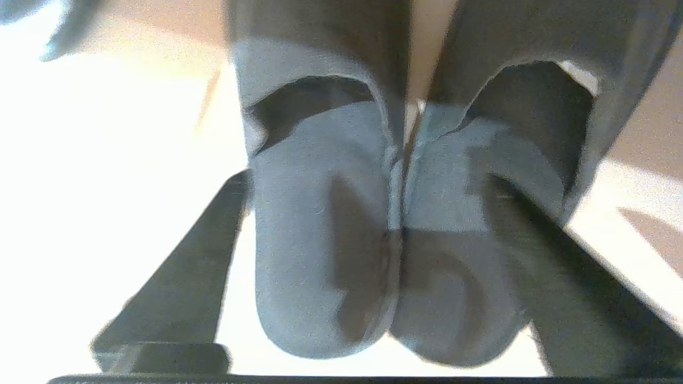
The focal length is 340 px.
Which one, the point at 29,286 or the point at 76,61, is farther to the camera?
the point at 29,286

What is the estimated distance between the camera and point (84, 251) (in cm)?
30.4

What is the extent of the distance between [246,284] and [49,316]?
0.191 meters

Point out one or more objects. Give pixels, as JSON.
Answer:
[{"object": "slippers", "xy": [319, 240]}]

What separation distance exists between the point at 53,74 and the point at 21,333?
244mm

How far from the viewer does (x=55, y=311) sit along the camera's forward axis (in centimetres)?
30.6

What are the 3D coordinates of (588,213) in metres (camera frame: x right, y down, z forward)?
(0.139, 0.011, 0.192)

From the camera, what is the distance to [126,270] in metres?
0.299

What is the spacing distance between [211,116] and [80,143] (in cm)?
17.7

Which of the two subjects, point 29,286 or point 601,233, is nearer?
point 601,233

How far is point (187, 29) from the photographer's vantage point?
0.707 ft

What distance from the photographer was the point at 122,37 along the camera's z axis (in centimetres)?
22.0

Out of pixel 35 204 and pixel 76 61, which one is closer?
pixel 76 61

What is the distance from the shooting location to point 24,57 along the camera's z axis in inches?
8.98

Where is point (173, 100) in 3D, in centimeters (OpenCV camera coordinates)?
(-10.7, -5.9, 21.6)

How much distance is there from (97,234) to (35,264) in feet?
0.224

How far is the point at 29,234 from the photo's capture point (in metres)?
0.310

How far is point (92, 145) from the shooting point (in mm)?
302
